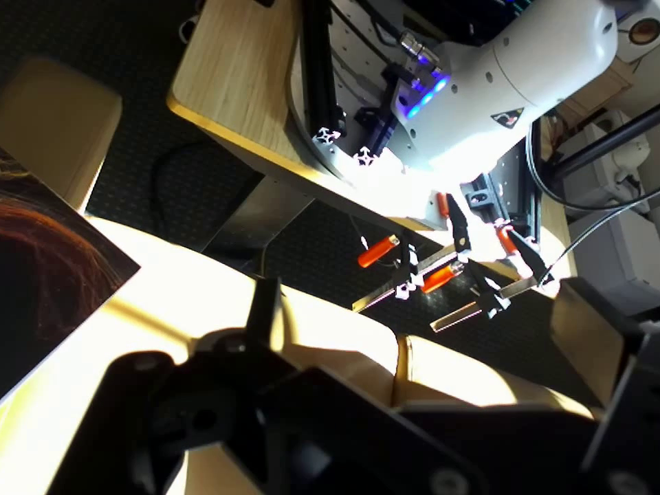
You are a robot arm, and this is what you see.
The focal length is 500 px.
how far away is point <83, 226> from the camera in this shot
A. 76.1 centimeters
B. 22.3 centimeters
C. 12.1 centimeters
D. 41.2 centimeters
D. 41.2 centimeters
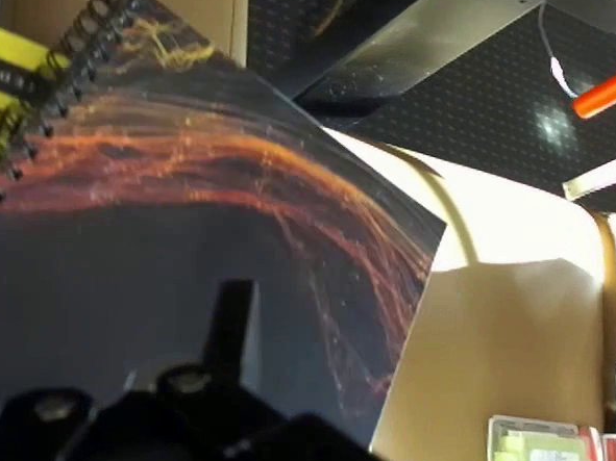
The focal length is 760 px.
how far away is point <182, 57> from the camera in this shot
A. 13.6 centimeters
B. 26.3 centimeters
B. 26.3 centimeters
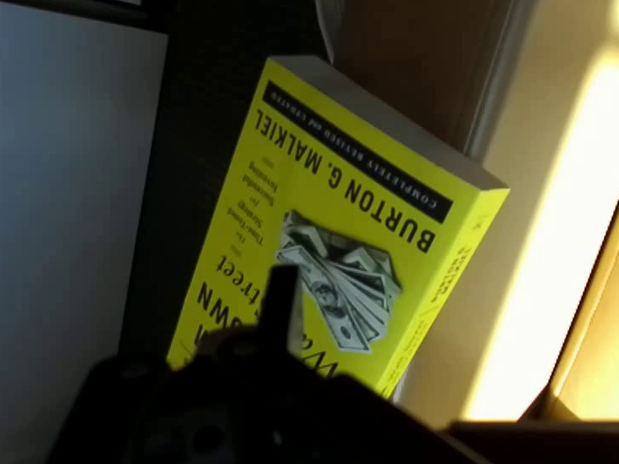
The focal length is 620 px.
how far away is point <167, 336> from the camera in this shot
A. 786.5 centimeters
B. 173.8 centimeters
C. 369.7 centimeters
B. 173.8 centimeters
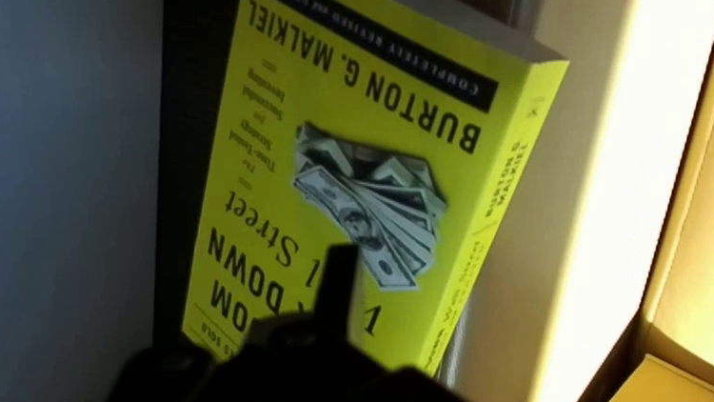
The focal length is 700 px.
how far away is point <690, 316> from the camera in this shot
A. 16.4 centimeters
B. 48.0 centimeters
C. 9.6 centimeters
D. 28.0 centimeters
B. 48.0 centimeters
